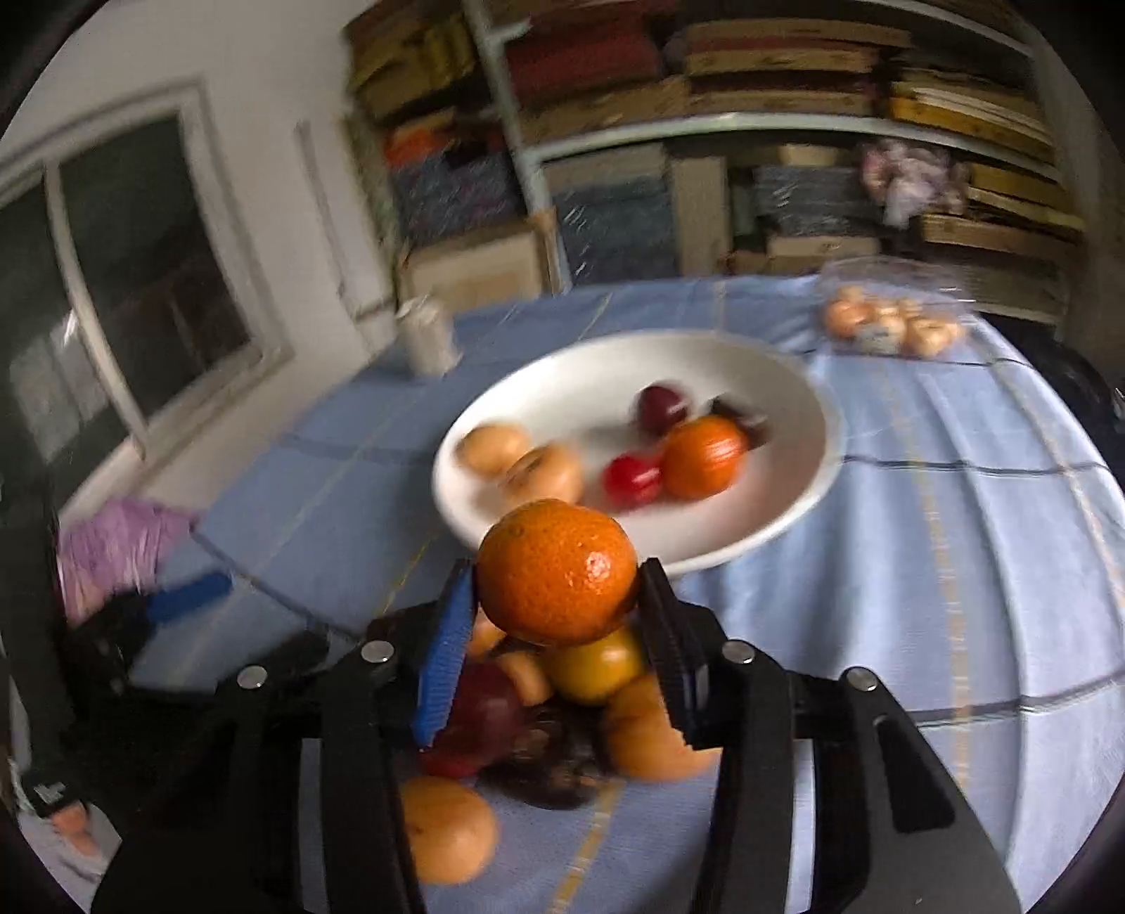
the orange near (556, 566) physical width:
4.2 cm.
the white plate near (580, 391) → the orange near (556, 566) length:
26.2 cm.
